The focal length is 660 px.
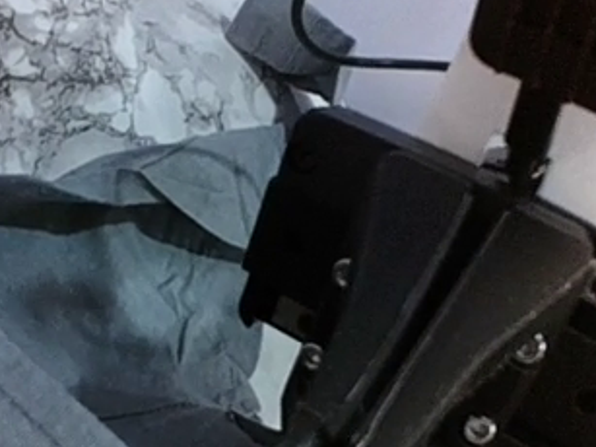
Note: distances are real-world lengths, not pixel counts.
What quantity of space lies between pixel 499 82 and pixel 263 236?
67 mm

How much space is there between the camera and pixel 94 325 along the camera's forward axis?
8.07 inches

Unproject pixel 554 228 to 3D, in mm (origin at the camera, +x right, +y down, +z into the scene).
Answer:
(50, 0, 124)

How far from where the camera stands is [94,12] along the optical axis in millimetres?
338

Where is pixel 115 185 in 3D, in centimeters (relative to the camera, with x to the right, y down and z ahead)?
(-6.4, -1.4, 22.7)

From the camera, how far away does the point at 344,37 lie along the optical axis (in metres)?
0.443

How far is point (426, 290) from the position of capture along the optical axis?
107 millimetres

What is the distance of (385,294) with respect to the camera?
105mm

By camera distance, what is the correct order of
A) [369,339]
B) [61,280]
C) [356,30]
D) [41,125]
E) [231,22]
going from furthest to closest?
1. [356,30]
2. [231,22]
3. [41,125]
4. [61,280]
5. [369,339]

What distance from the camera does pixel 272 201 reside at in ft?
0.512

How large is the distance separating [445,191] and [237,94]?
12.91 inches

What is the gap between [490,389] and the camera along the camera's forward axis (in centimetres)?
12.7

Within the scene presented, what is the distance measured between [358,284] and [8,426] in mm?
61

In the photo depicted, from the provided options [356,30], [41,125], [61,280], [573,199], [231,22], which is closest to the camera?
[573,199]

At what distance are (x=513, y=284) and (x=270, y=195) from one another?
0.065 meters

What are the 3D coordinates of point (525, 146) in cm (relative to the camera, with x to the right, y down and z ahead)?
(5.1, -1.8, 14.3)

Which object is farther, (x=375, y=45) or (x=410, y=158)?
(x=375, y=45)

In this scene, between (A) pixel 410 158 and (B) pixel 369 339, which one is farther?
(A) pixel 410 158

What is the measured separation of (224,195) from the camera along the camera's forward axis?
0.263 meters

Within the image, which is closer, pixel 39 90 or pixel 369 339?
pixel 369 339

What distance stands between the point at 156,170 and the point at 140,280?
4.3 centimetres

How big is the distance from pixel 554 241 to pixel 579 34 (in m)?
0.039

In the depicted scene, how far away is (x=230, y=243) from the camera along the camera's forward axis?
260 millimetres
